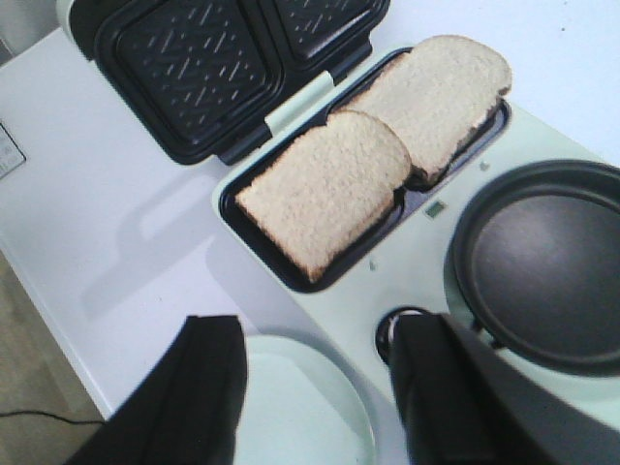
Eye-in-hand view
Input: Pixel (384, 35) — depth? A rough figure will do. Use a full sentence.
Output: Along the camera's viewing axis, pixel (384, 35) is 55 centimetres out.
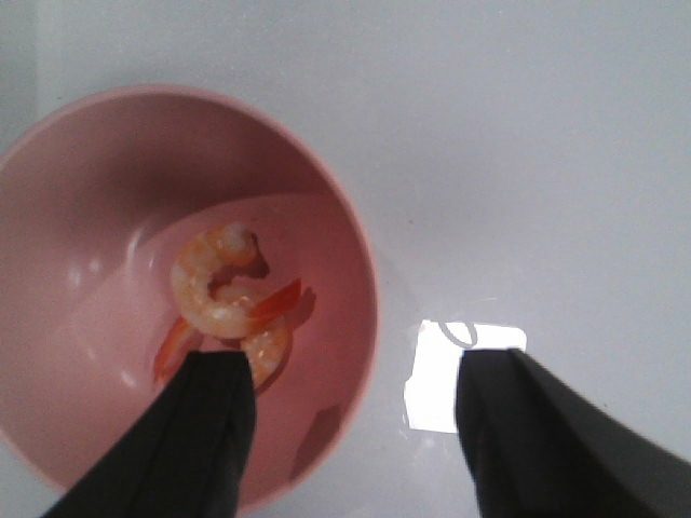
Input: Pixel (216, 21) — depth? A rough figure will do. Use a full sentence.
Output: Along the camera's viewing axis, pixel (216, 21) is 22 centimetres out.
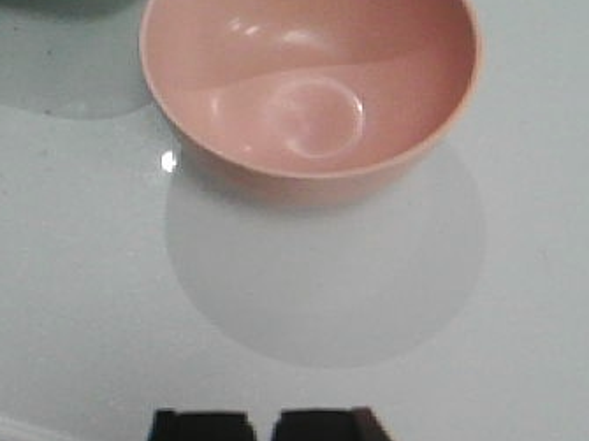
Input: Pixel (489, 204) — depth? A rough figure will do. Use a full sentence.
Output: Along the camera's viewing axis, pixel (489, 204) is 38 centimetres out.
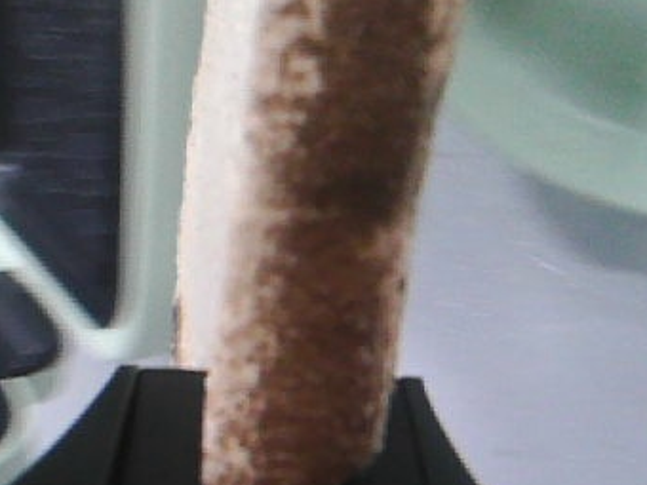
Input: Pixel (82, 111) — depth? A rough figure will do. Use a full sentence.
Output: Along the camera's viewing axis, pixel (82, 111) is 26 centimetres out.
